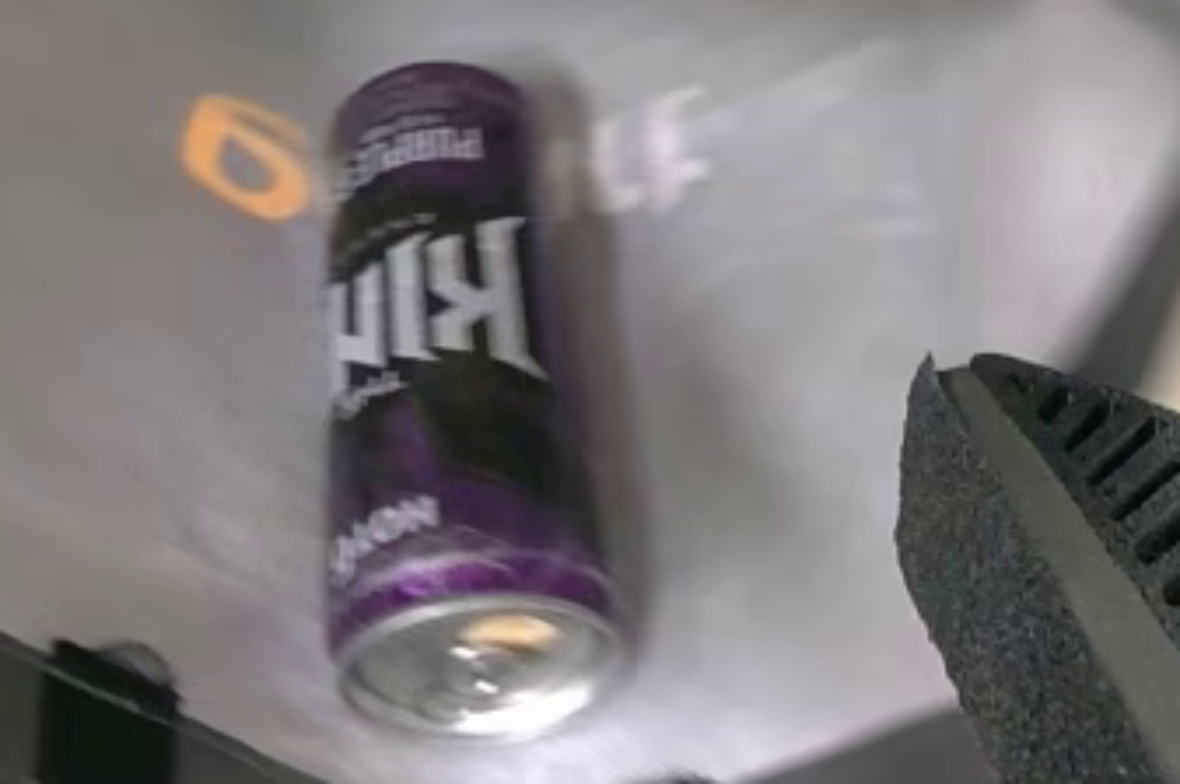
For the can, the width is 4.7 cm.
Seen from the camera, the can lies at a depth of 24.5 cm.
